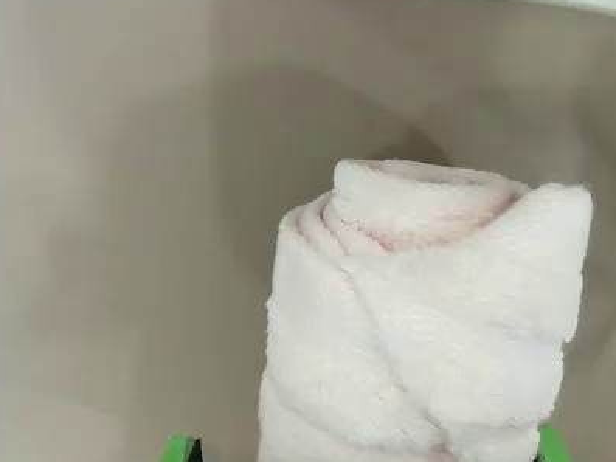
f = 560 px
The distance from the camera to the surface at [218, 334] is 16.8 cm.
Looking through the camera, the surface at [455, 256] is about 9.3 cm away.
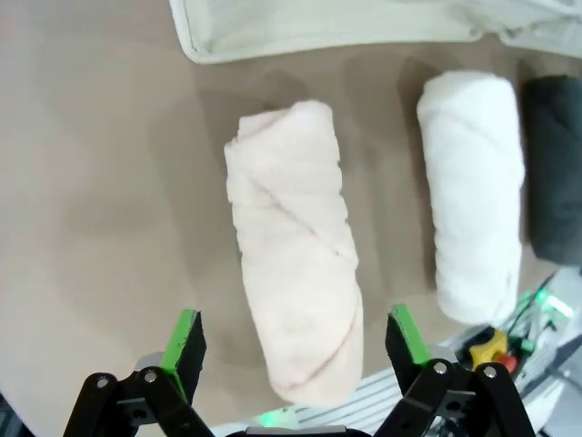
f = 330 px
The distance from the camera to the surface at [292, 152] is 17.7 cm.
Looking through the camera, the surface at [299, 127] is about 17.6 cm away.
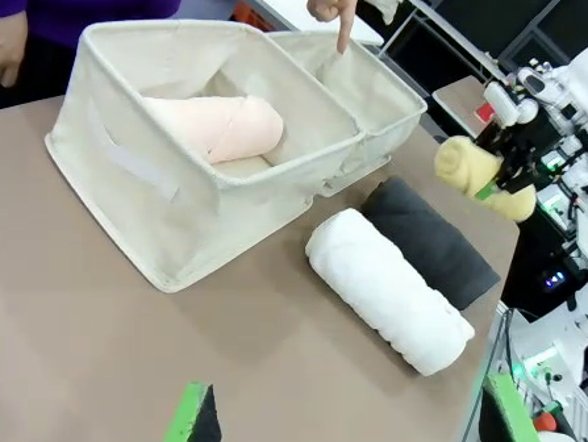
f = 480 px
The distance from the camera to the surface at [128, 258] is 41.8 cm.
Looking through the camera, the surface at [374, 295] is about 49.7 cm away.
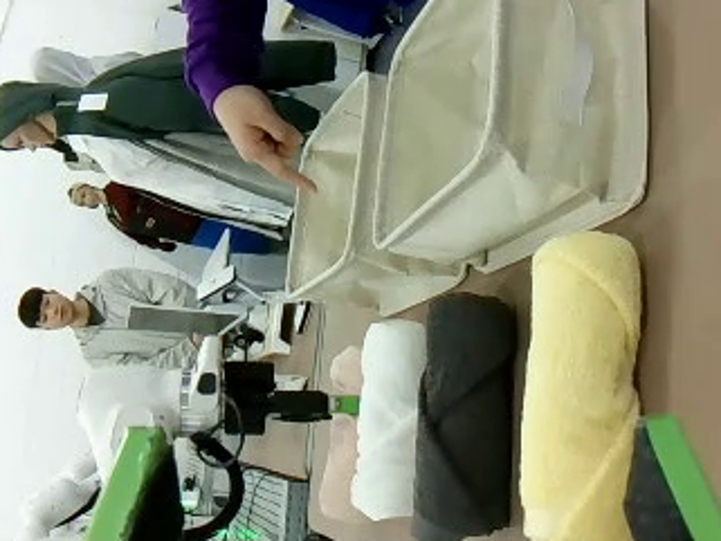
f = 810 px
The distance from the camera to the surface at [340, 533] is 111.6 cm.
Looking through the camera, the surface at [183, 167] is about 226.5 cm away.
